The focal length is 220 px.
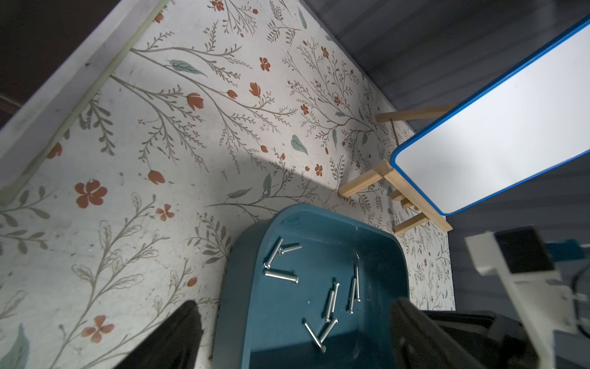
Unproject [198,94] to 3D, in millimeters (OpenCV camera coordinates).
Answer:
(-87, -76, 199)

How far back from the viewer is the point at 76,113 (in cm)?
14.0

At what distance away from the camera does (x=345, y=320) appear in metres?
0.281

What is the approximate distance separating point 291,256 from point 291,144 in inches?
4.82

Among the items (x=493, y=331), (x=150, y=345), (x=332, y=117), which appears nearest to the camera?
(x=150, y=345)

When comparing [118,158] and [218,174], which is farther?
[218,174]

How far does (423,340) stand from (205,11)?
11.17 inches

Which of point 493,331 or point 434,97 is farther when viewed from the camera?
point 434,97

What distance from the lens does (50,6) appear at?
0.110m

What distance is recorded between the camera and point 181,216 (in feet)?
0.568

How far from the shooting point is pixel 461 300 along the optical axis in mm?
639

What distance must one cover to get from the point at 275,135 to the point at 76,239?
18.5cm

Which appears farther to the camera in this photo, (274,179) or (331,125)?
(331,125)

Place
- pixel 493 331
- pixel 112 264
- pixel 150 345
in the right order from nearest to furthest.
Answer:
pixel 150 345 < pixel 112 264 < pixel 493 331

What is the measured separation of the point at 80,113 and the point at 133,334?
0.457 ft

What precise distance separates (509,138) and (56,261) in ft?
1.374

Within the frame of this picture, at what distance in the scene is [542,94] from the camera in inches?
8.68

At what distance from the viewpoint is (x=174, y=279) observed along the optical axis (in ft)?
0.536

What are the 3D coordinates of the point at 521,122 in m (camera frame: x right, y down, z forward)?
(0.248, -0.063, 0.244)

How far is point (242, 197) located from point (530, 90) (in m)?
0.296

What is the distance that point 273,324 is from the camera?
21.1 centimetres

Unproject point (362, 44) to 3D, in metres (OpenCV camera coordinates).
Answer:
(0.132, -0.258, 0.437)

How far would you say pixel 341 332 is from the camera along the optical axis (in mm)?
272
